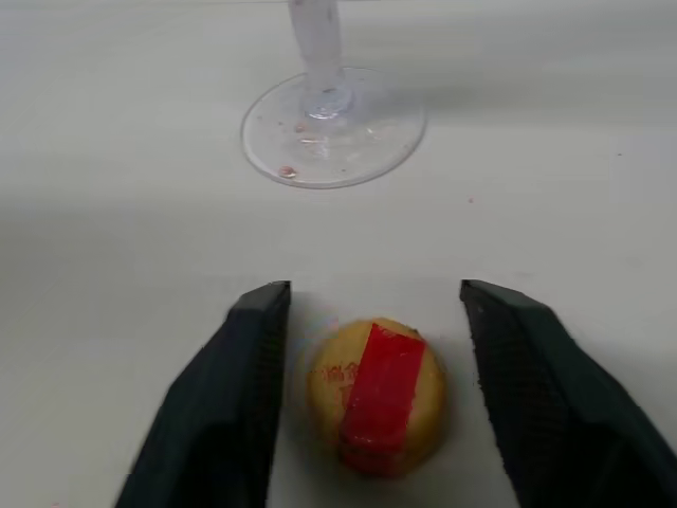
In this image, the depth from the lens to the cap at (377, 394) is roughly 8.1 centimetres.
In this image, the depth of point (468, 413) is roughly 9.0 centimetres.
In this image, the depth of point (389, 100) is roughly 16.5 centimetres.
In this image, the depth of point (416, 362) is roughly 8.4 centimetres.
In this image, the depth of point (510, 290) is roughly 8.6 centimetres.
